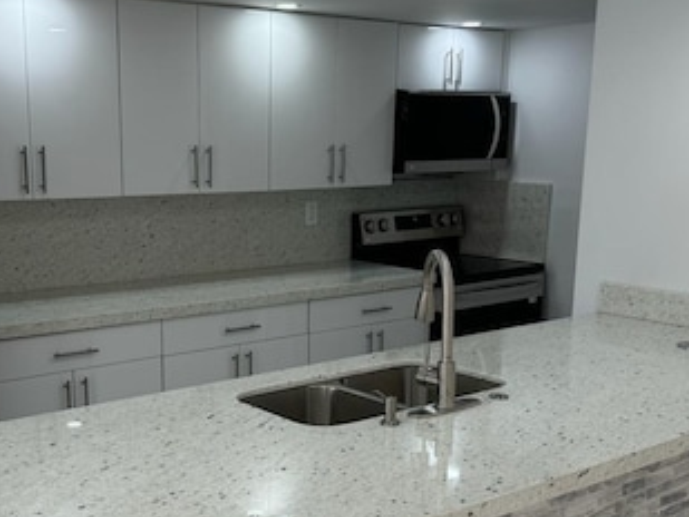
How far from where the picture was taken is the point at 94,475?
190 centimetres

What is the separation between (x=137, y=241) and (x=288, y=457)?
2578 mm

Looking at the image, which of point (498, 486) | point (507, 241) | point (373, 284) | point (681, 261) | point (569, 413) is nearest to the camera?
point (498, 486)

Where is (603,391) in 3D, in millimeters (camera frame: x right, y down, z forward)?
(681, 353, 2604)

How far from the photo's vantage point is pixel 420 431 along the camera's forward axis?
7.37 feet

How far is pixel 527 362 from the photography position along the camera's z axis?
9.58 ft

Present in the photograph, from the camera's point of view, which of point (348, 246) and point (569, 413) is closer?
point (569, 413)

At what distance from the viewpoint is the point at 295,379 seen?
2.64 metres

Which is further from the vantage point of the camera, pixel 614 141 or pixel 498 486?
pixel 614 141

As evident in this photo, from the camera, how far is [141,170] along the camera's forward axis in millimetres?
4053

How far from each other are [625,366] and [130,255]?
237cm

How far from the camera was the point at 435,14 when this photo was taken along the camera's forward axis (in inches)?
182

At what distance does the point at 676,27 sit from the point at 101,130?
2.16 metres

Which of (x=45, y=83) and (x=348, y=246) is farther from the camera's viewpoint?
(x=348, y=246)

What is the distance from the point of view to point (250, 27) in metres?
4.37

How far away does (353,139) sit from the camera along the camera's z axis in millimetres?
4799

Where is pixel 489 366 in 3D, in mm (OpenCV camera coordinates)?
(419, 316, 2849)

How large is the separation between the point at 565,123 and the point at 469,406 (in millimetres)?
3055

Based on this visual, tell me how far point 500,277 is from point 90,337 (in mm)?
2201

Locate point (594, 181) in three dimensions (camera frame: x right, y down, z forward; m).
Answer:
(0.92, -0.28, 3.73)

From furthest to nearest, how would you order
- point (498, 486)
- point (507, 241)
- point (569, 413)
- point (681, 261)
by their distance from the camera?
1. point (507, 241)
2. point (681, 261)
3. point (569, 413)
4. point (498, 486)

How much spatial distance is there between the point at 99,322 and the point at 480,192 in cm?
266

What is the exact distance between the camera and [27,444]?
2.08 metres
